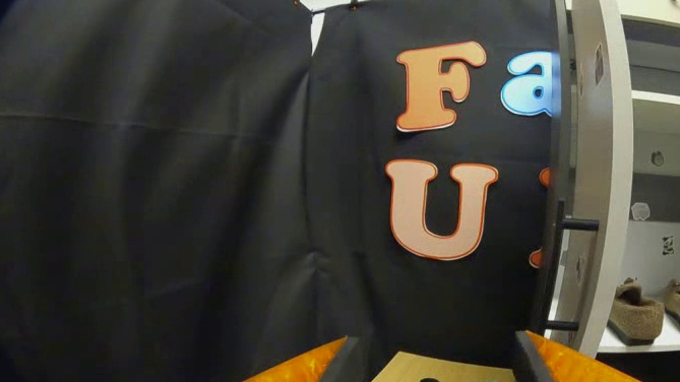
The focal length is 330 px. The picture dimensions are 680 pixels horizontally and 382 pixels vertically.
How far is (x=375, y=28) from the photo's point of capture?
106.9 cm

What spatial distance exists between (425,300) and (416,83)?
816 millimetres

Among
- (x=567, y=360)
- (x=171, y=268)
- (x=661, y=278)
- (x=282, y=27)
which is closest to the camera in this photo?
(x=567, y=360)

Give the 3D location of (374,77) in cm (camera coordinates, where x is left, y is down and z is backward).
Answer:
(-10.2, -44.6, -106.8)

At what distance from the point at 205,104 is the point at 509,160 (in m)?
0.887

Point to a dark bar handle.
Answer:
(551,271)

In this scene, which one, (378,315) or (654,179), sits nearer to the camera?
(654,179)

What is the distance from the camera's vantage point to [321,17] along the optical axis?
1.176m

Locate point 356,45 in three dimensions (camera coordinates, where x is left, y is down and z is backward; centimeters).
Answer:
(-2.8, -61.5, -111.2)

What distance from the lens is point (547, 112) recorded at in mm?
745

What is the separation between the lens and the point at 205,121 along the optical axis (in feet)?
2.807

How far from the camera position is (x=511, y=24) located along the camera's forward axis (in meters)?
0.816

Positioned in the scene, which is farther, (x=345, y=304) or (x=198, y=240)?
(x=345, y=304)

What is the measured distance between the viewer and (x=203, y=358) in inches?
32.10

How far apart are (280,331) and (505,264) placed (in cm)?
79.0

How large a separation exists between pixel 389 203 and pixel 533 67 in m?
0.671

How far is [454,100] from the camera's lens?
0.907m

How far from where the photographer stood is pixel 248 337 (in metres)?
0.961
